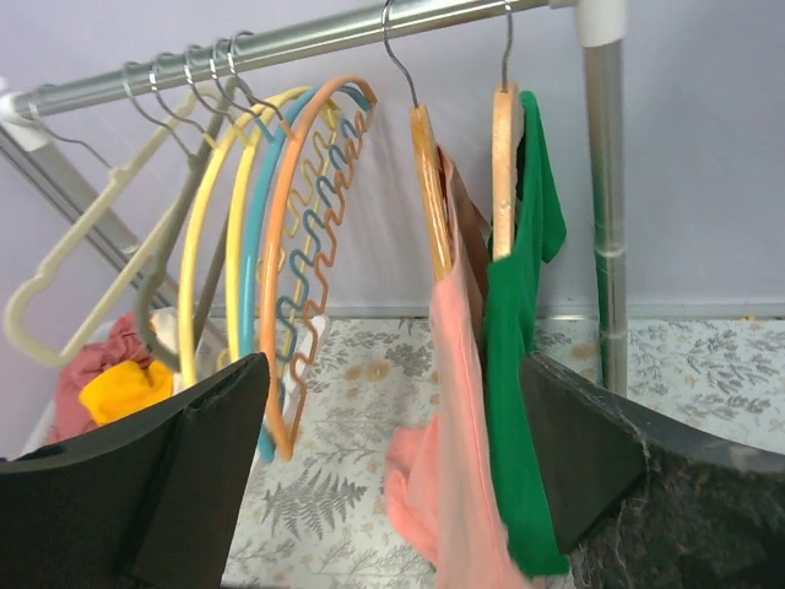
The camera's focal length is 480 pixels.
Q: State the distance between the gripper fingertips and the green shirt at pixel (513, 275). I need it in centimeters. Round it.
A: Something like 16 cm.
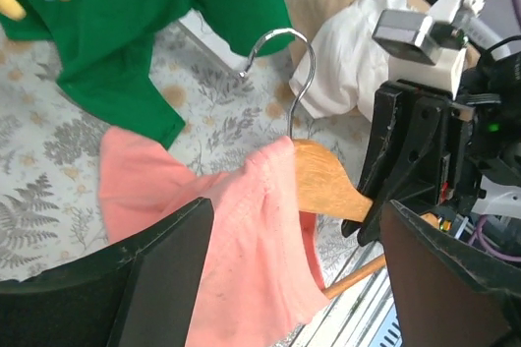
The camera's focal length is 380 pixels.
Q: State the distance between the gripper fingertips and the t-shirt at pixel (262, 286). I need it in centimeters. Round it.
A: Something like 10 cm.
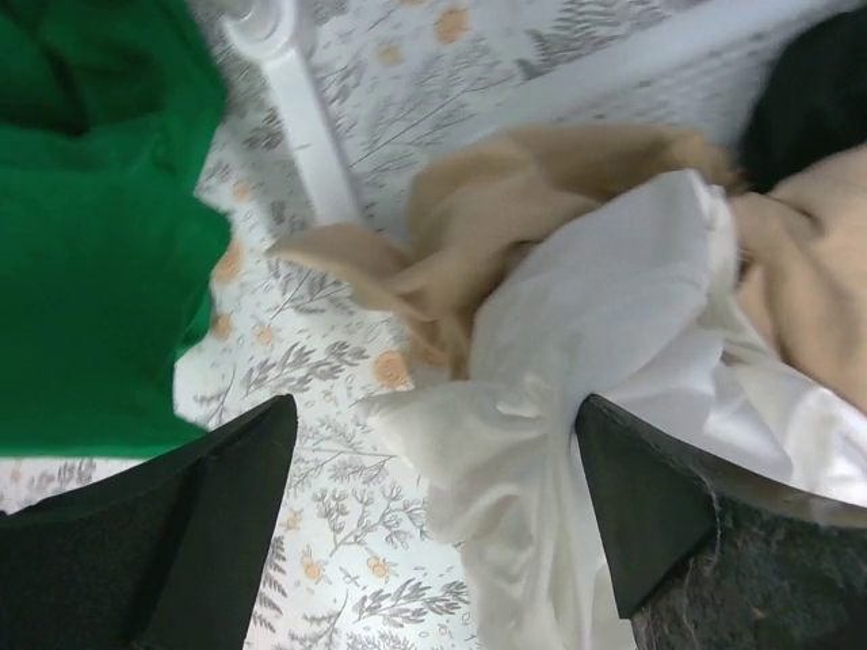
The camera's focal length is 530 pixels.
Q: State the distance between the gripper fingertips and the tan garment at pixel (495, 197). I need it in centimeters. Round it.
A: Something like 11 cm.
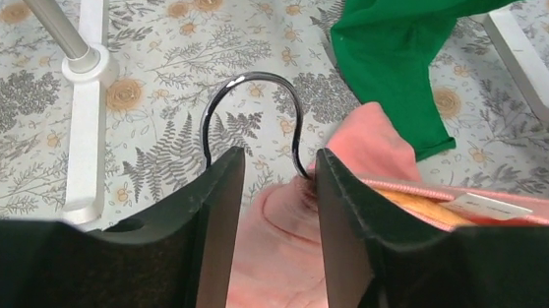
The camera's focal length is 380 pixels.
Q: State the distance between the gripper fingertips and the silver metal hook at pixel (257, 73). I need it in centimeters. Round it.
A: Something like 30 cm.
